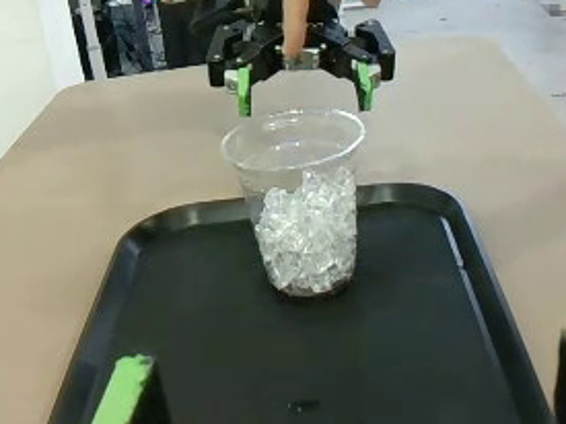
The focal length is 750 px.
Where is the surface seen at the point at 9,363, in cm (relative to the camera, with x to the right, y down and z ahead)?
(-17.3, 9.9, 45.2)

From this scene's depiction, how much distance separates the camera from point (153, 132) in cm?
77.9

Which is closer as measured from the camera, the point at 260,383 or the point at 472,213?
the point at 260,383

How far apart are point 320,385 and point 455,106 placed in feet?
1.314

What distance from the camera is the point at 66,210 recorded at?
25.09 inches

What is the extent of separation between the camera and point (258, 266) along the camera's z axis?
1.671ft

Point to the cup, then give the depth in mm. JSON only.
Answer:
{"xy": [297, 196], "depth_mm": 425}

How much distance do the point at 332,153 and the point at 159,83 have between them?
522mm

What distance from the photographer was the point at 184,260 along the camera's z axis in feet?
1.748

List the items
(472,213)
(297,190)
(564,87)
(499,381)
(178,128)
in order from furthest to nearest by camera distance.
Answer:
(564,87) → (178,128) → (472,213) → (297,190) → (499,381)

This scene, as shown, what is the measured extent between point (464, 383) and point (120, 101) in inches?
24.57

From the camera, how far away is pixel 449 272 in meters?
0.471

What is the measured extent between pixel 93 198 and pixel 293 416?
341 mm

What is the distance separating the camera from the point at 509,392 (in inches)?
14.48

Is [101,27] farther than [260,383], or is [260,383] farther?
[101,27]

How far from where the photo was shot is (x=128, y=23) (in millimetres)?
3677

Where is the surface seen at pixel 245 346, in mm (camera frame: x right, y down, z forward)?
(-22, 80, 438)

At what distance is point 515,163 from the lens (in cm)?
58.9
